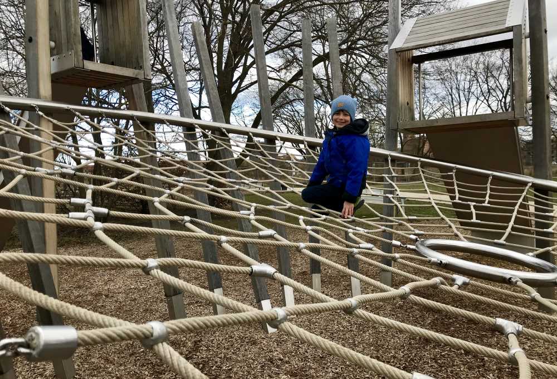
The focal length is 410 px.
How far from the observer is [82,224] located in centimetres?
96

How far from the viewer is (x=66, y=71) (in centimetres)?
230

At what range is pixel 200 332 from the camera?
2051 mm

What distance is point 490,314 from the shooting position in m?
2.29

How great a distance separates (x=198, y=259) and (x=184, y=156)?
4.18 ft

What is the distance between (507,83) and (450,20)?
12.4 m

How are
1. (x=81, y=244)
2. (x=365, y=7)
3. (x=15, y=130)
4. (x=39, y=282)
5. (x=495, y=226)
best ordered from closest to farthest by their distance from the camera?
1. (x=39, y=282)
2. (x=15, y=130)
3. (x=495, y=226)
4. (x=81, y=244)
5. (x=365, y=7)

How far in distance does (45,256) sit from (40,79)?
1.94m

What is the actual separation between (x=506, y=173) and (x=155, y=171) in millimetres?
2096

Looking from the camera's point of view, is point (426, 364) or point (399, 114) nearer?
point (426, 364)

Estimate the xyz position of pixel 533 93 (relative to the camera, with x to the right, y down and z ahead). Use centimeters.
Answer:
(158, -60, 254)

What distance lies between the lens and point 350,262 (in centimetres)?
259

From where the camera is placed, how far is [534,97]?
99.1 inches

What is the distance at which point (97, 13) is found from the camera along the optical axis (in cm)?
277

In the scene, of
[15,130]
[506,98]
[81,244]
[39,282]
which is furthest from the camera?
[506,98]

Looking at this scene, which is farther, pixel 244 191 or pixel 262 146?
pixel 262 146

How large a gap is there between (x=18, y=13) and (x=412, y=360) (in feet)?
18.2

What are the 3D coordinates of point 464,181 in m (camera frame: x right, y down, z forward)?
(1.32, -0.05, 2.91)

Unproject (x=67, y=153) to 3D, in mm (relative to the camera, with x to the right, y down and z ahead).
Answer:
(-966, -164, 1873)

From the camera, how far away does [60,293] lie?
2742 mm

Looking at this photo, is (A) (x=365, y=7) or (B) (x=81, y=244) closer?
(B) (x=81, y=244)

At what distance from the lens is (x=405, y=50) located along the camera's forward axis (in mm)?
2781

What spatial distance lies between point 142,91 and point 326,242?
2.11 m
